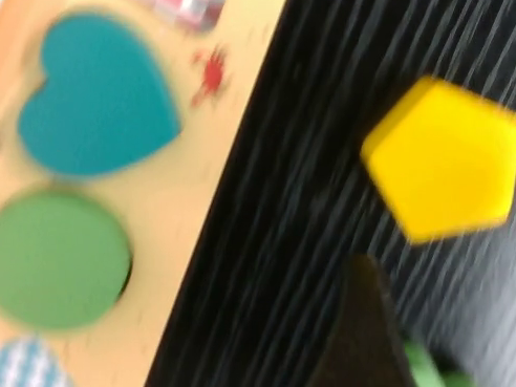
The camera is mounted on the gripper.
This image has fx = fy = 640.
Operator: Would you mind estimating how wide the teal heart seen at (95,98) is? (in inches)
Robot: 1.4 in
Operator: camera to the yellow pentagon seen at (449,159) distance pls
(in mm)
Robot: Close to 142 mm.
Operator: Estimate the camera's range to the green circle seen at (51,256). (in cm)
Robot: About 15.3 cm.
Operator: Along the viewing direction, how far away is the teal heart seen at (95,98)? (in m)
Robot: It's 0.143 m away.
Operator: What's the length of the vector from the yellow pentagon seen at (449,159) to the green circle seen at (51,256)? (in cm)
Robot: roughly 9.6 cm
